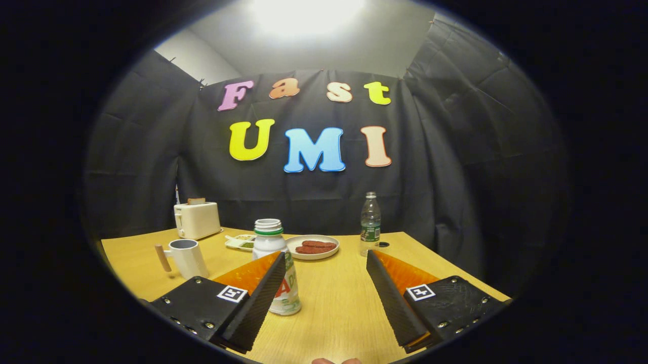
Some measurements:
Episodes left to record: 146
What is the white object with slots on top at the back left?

A toaster

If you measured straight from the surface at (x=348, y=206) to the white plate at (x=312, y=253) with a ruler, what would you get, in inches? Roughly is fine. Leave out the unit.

19

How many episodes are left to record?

There are 146 episodes left to record.

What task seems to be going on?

The gripper seems to be handling items on a table, perhaps reaching for a bottle.

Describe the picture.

A gripper with two jaws is over a wooden table holding bottles, a mug, plates and a toaster, with colorful letters on a black curtain behind.

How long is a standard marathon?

About 42.2 kilometers

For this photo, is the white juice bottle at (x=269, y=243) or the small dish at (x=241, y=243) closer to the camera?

white juice bottle

